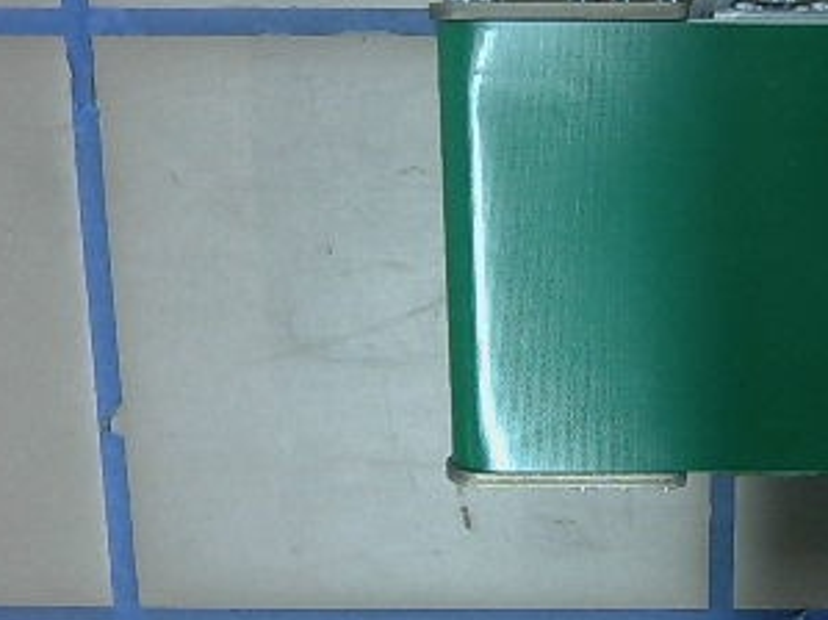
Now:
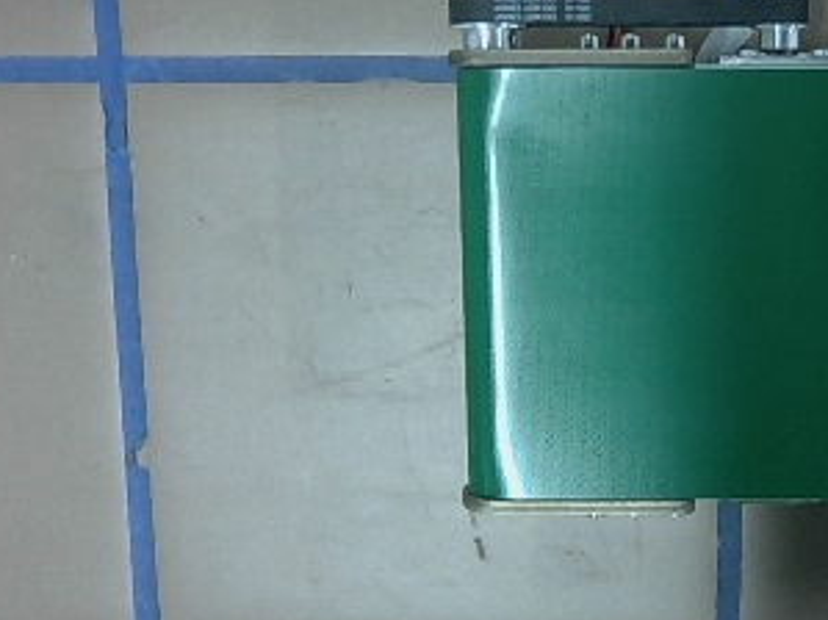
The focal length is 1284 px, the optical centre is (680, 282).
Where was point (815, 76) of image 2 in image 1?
[813, 31]
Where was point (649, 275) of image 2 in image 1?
[638, 240]
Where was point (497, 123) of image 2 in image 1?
[479, 80]
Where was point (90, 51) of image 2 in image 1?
[53, 2]
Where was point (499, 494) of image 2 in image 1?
[484, 466]
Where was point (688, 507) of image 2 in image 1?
[679, 480]
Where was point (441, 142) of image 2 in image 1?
[422, 98]
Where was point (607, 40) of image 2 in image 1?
out of view
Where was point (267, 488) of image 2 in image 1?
[245, 456]
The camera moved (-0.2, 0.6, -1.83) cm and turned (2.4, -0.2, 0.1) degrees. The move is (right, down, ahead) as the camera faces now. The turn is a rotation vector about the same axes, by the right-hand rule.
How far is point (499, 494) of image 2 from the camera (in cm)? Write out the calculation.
Same point in image 1: (484, 466)
Lens distortion: small
With the camera's turn undone = (484, 466) rotated by (-2.4, 0.2, -0.1) degrees = (488, 521)
Disparity in y = 521 - 494 = 27 px
Pixels from centre = 521 - 282 = 239 px
Depth = (focal length · move down - pixels from centre · move ahead) / disparity = (1284 · 0.6 - 239 · (-1.83)) / 27 = (770.4 - (-437.37)) / 27 = 1207.77 / 27 = 44.7 cm
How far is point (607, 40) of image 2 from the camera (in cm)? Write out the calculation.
Same point in image 1: out of view, so can't triangulate
Depth by eye ≈ 44.2 cm
